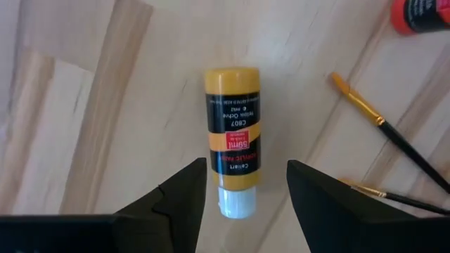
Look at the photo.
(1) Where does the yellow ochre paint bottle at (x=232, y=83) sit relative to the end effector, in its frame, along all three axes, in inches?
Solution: Left 0.3 inches, up 1.4 inches, forward 1.1 inches.
